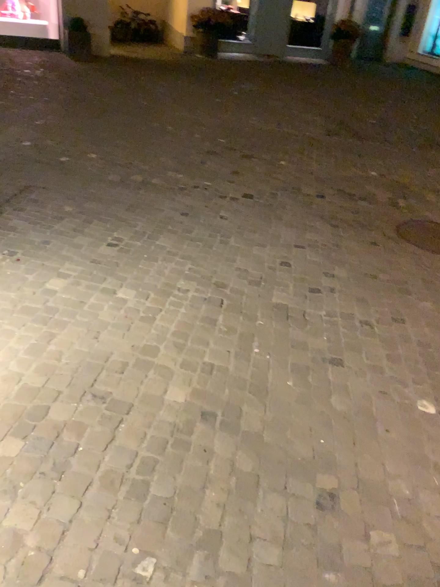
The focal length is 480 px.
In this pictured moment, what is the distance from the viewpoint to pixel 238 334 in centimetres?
262

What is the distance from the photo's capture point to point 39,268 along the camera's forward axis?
3.03 m

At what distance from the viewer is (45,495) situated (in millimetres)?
1646

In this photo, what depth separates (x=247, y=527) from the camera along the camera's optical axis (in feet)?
5.33

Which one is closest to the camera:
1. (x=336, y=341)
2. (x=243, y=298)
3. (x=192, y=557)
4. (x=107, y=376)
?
(x=192, y=557)

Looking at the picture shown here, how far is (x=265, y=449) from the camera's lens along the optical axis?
1945mm

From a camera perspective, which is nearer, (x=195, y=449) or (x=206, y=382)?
(x=195, y=449)

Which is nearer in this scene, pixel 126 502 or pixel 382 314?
pixel 126 502

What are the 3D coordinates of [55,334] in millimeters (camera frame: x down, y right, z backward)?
(240, -827, -2438)

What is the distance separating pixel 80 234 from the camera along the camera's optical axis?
138 inches

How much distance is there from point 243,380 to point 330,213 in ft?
8.32

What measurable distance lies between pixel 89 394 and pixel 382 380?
141 centimetres

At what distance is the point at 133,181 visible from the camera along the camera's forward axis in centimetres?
450

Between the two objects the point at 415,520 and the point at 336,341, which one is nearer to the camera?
the point at 415,520

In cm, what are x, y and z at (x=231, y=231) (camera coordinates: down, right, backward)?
(-44, 10, -382)

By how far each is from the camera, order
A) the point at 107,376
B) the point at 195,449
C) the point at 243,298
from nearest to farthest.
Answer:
the point at 195,449 → the point at 107,376 → the point at 243,298

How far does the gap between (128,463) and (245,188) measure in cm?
328

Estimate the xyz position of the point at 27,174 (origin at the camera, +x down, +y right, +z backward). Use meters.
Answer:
(-1.01, -1.71, -4.32)

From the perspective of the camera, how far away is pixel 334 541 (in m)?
1.62

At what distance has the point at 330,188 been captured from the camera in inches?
192

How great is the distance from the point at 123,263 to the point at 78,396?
1266mm

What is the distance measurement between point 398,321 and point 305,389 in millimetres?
984

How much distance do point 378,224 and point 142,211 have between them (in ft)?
6.86
